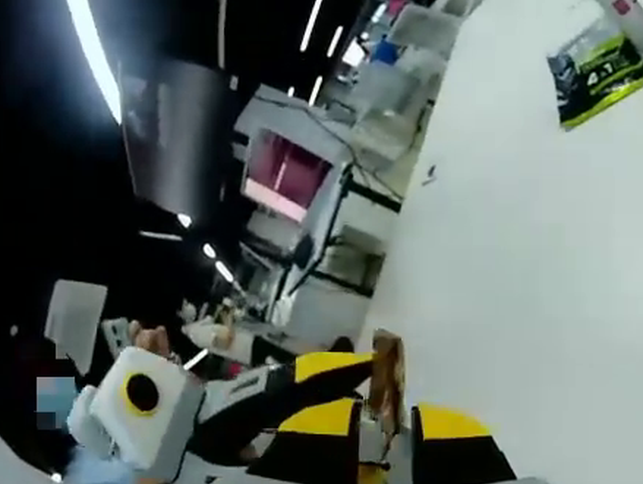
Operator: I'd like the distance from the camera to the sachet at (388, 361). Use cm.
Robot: The depth at the sachet at (388, 361) is 12.9 centimeters.
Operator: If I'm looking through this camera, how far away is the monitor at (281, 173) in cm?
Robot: The estimated depth of the monitor at (281, 173) from the camera is 80.6 centimeters.
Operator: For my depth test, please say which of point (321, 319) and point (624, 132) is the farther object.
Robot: Between point (321, 319) and point (624, 132), the greater distance from the camera belongs to point (321, 319).
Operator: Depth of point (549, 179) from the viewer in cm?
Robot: Point (549, 179) is at a depth of 21.9 centimeters.
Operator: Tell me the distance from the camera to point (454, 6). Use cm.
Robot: The camera is separated from point (454, 6) by 165.4 centimeters.
